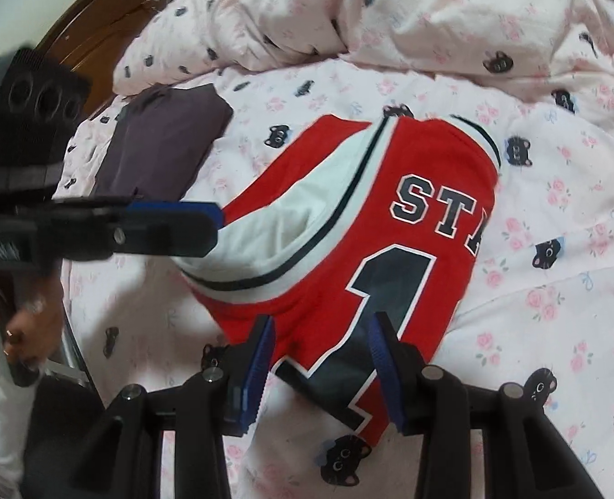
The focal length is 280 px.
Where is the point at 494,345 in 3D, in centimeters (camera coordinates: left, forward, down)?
(-10.5, 12.6, 5.5)

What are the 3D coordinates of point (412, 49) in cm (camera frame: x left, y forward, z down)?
(-10.8, 22.6, -21.1)

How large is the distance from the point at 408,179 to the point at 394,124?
0.167 feet

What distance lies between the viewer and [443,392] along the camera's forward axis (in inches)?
2.53

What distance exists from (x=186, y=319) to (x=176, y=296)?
0.025 meters

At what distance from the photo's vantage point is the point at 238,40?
1.263 ft

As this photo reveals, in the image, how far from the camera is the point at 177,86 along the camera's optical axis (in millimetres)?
528

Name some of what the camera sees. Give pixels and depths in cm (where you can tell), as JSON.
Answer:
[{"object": "jersey", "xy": [375, 237], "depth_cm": 17.2}, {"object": "folded dark purple garment", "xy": [165, 146], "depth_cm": 27.9}, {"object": "wooden headboard", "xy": [96, 36]}]

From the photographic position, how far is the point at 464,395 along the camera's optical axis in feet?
0.201

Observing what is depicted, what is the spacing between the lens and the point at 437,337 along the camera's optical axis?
5.39 inches

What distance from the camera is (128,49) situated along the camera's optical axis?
0.494 meters

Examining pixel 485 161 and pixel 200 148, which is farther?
pixel 200 148

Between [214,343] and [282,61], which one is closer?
[214,343]

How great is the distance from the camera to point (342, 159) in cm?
19.7

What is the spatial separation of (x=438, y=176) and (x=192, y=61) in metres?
0.570

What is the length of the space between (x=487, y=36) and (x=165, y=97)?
0.390 metres

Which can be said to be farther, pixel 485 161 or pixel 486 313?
pixel 485 161

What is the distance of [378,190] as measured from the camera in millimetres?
181
